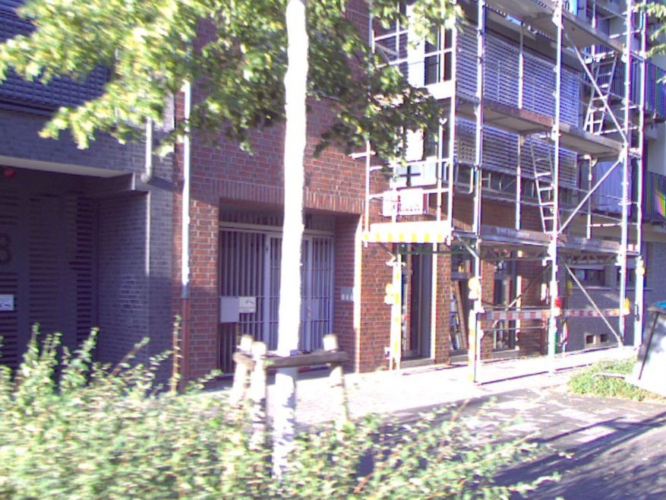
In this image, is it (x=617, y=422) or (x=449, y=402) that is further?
(x=449, y=402)

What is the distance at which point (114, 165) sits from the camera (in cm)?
941

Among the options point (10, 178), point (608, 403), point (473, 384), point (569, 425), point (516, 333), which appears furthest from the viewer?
point (516, 333)

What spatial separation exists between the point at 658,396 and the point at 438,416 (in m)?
4.09

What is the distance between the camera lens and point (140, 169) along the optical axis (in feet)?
31.8

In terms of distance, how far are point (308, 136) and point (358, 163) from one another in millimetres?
8790

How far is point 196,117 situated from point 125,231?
5885 mm

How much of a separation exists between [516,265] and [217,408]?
10.00 metres

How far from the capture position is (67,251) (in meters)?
11.6

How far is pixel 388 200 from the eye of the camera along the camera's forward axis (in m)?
13.3

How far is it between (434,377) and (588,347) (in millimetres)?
8227

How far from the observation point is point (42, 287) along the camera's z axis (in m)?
9.94

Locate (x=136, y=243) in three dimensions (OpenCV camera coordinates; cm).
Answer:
(-266, -9, 1003)

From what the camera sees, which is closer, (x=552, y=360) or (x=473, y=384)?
(x=473, y=384)

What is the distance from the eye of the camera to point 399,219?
45.0 ft

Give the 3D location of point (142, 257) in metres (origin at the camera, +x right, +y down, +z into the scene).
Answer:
(-2.55, 0.09, 9.92)

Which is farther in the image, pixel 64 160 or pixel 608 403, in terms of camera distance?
pixel 608 403

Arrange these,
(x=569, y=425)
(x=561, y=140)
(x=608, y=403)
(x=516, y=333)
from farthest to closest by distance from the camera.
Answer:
(x=516, y=333), (x=561, y=140), (x=608, y=403), (x=569, y=425)

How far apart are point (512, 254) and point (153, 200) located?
732 centimetres

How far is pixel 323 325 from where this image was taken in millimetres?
13388

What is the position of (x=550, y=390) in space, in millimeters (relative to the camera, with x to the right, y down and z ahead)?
(3200, 1999, 11331)

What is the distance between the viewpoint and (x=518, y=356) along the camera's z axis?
16.0 m

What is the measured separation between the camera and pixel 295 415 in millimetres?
8530
